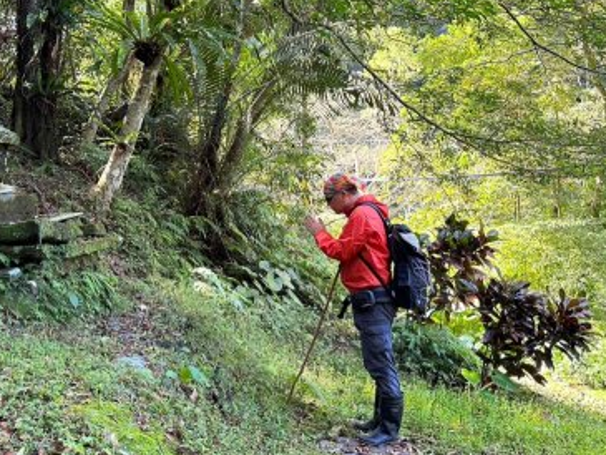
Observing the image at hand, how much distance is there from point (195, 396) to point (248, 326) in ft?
9.15

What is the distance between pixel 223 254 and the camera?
894cm

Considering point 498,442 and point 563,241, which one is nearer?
point 498,442

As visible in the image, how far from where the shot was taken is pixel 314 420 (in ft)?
15.9

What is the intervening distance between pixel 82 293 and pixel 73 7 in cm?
332

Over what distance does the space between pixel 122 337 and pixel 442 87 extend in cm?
530

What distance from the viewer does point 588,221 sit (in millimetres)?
14194

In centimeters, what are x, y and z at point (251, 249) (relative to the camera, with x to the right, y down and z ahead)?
(-75, 33, 921)

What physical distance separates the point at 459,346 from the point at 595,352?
17.9 ft

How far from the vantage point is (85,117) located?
8.68 meters

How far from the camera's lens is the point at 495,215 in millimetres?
16427

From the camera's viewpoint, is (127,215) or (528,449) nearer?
(528,449)

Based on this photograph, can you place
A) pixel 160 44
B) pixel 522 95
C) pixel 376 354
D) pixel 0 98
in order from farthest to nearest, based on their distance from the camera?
1. pixel 522 95
2. pixel 0 98
3. pixel 160 44
4. pixel 376 354

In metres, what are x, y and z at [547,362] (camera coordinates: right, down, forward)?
(2.63, 1.48, 7.17)

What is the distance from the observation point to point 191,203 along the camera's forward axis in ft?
29.4

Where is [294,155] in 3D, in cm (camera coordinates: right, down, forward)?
(-13, -104, 925)

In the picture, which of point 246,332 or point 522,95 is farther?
point 522,95

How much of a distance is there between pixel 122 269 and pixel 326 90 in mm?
3214

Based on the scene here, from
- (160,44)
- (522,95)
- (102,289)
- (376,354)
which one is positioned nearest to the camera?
(376,354)

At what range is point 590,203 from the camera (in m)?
15.7

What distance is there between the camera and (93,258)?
5943 millimetres

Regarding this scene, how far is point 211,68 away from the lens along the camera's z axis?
7.90 meters

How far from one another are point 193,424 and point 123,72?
633 cm
